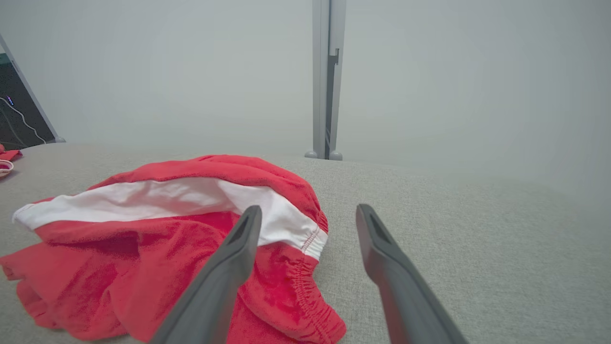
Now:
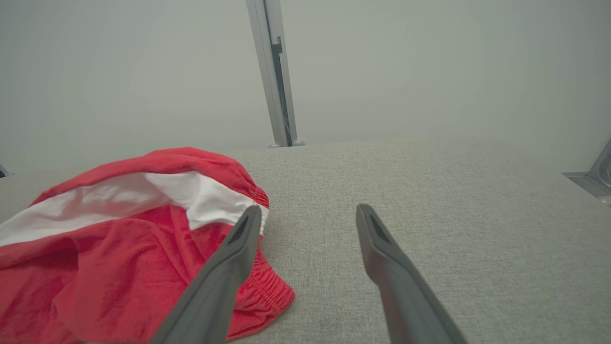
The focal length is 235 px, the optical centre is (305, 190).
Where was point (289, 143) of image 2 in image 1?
[326, 153]
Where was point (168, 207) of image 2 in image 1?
[228, 213]
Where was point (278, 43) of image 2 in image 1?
[335, 54]
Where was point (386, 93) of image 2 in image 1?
[435, 120]
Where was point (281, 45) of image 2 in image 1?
[338, 57]
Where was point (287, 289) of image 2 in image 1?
[341, 324]
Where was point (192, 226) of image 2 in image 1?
[257, 242]
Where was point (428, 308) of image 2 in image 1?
on the gripper
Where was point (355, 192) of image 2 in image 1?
[405, 224]
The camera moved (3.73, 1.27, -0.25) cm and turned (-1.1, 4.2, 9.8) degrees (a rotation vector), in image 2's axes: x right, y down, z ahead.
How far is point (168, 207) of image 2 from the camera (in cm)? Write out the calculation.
Same point in image 1: (228, 213)
Lens distortion: small
Without the rotation = (228, 213) rotated by (1.1, -4.2, -9.8) degrees = (214, 224)
Parallax in x = 214 - 168 = 46 px
Pixels from centre = 214 - 305 = -91 px
Depth = (focal length × move right - pixels from centre × move ahead) / parallax = (235 × 3.73 - (-91) × (-0.25)) / 46 = (876.55 - 22.75) / 46 = 853.8 / 46 = 18.6 cm
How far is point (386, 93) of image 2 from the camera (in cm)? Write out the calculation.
Same point in image 1: (435, 120)
Lens distortion: small
Without the rotation = (435, 120) rotated by (1.1, -4.2, -9.8) degrees = (401, 98)
Parallax in x = 401 - 386 = 15 px
Pixels from centre = 401 - 305 = 96 px
Depth = (focal length × move right - pixels from centre × move ahead) / parallax = (235 × 3.73 - 96 × (-0.25)) / 15 = (876.55 - (-24)) / 15 = 900.55 / 15 = 60.0 cm
